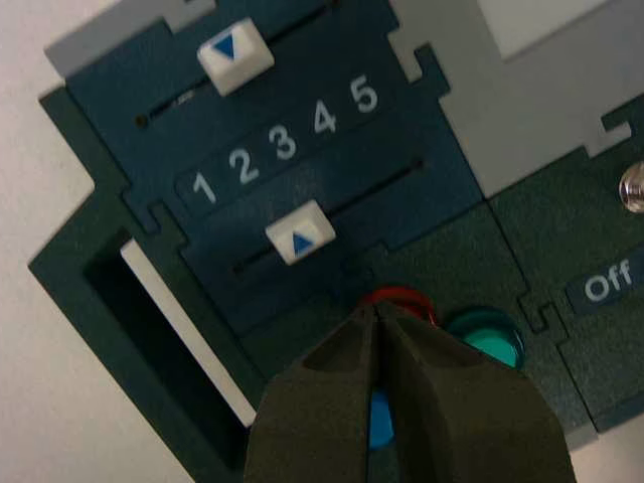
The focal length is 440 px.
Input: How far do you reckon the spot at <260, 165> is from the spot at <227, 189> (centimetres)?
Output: 1.3 cm
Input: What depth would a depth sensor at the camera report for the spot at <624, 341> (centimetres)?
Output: 15.4 cm
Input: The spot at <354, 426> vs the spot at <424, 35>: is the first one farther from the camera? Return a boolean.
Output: false
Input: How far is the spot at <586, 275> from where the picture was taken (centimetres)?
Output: 14.8 cm
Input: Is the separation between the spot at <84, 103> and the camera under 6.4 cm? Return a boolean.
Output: false
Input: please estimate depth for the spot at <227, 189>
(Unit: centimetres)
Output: 14.3 cm
